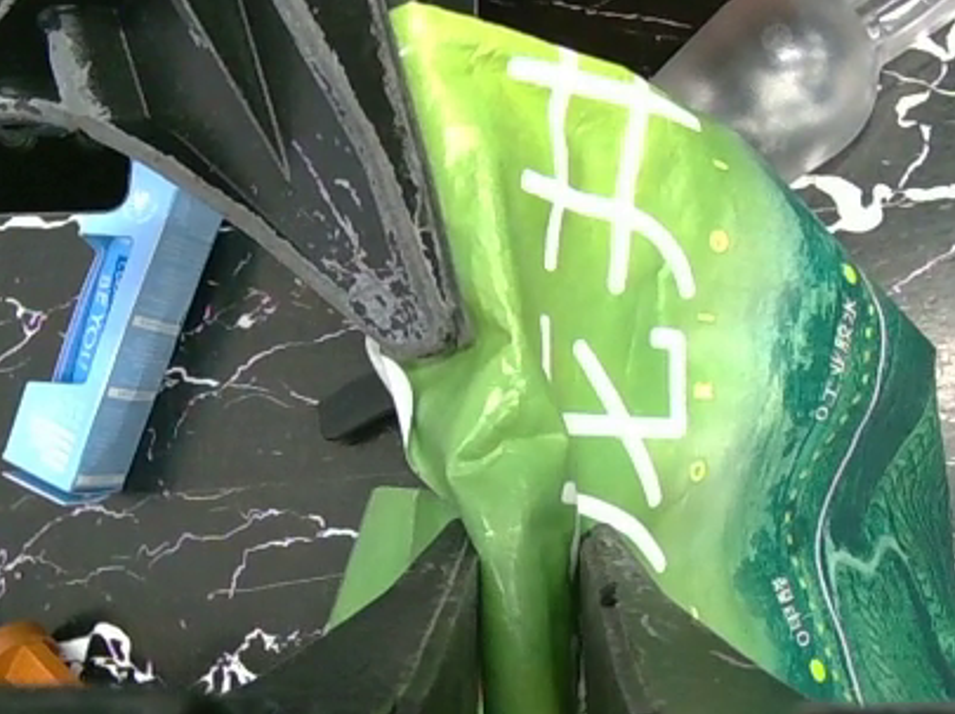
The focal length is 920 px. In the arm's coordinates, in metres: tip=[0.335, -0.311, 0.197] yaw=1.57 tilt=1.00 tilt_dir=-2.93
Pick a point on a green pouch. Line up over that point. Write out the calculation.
Green pouch: pixel (685, 373)
Where the gripper would land: (531, 547)
Gap right in the image ≈ 0.023 m
Gap up in the image ≈ 0.030 m
Image right, in the arm's axes = (cos(yaw), sin(yaw)) = (cos(1.57), sin(1.57)) = (0.001, 1.000)
Image up, in the arm's axes = (-sin(yaw), cos(yaw)) = (-1.000, 0.001)
Move = gap right × image right + gap up × image up = 0.023 × (0.001, 1.000) + 0.030 × (-1.000, 0.001) = (-0.030, 0.023) m
New position = tip + move = (0.335, -0.311) + (-0.030, 0.023) = (0.305, -0.288) m
Length of the move = √((-0.030)² + 0.023²) = 0.038 m
Lined up already (within 0.02 m)? 0.038 ≥ 0.02, so no
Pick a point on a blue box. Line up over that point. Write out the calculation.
Blue box: pixel (81, 420)
Where the gripper would land: (531, 547)
Gap right in the image ≈ -0.235 m
Gap up in the image ≈ 0.041 m
Image right, in the arm's axes = (cos(yaw), sin(yaw)) = (cos(1.57), sin(1.57)) = (0.001, 1.000)
Image up, in the arm's axes = (-sin(yaw), cos(yaw)) = (-1.000, 0.001)
Move = gap right × image right + gap up × image up = -0.235 × (0.001, 1.000) + 0.041 × (-1.000, 0.001) = (-0.041, -0.235) m
New position = tip + move = (0.335, -0.311) + (-0.041, -0.235) = (0.294, -0.546) m
Length of the move = √((-0.041)² + (-0.235)²) = 0.239 m
Lined up already (within 0.02 m)? 0.239 ≥ 0.02, so no
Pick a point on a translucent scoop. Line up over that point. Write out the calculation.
Translucent scoop: pixel (788, 60)
Where the gripper would land: (531, 547)
Gap right in the image ≈ 0.036 m
Gap up in the image ≈ 0.152 m
Image right, in the arm's axes = (cos(yaw), sin(yaw)) = (cos(1.57), sin(1.57)) = (0.001, 1.000)
Image up, in the arm's axes = (-sin(yaw), cos(yaw)) = (-1.000, 0.001)
Move = gap right × image right + gap up × image up = 0.036 × (0.001, 1.000) + 0.152 × (-1.000, 0.001) = (-0.152, 0.036) m
New position = tip + move = (0.335, -0.311) + (-0.152, 0.036) = (0.183, -0.275) m
Length of the move = √((-0.152)² + 0.036²) = 0.156 m
Lined up already (within 0.02 m)? 0.156 ≥ 0.02, so no
